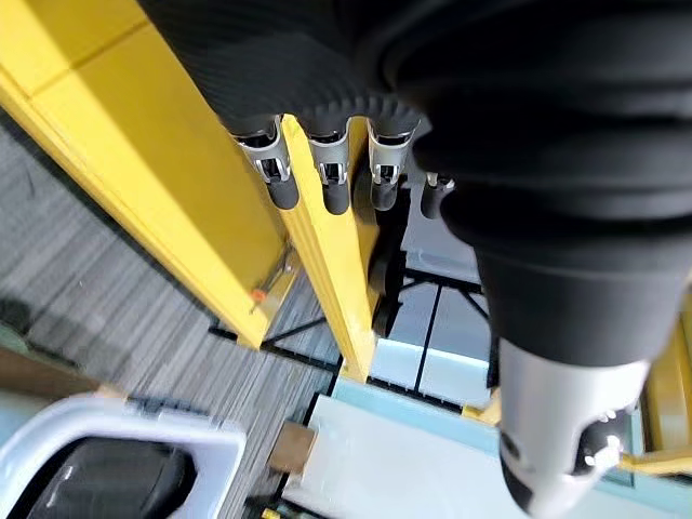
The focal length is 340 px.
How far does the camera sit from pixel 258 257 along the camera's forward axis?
90.9cm

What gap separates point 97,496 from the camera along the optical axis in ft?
1.24

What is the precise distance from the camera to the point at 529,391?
6.7 centimetres

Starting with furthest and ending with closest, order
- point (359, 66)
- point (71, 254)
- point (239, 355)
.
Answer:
point (239, 355)
point (71, 254)
point (359, 66)

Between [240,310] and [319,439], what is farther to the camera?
[319,439]

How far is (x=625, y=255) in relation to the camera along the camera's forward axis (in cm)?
4.7

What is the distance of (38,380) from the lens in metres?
0.50

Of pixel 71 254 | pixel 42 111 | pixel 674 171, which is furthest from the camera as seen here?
pixel 71 254

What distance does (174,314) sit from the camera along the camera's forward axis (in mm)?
942

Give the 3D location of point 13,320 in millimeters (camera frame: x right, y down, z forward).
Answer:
(-597, 72, 591)

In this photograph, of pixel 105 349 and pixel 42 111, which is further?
pixel 105 349

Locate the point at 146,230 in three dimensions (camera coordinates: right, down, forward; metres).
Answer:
(-0.356, -0.084, 0.584)

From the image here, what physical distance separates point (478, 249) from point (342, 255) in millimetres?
438

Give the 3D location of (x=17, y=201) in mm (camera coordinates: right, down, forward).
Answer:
(-572, -133, 573)

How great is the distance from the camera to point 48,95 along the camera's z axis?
1.430 feet

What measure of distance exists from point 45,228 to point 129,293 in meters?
0.23

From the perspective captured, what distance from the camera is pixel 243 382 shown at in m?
1.33

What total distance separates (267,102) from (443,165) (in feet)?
0.17

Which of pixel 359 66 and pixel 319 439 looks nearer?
pixel 359 66

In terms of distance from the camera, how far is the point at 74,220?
66.3cm

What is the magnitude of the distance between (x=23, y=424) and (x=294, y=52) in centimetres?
34.5

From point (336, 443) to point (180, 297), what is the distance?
130.6 centimetres

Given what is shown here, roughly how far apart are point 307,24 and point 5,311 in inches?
31.12
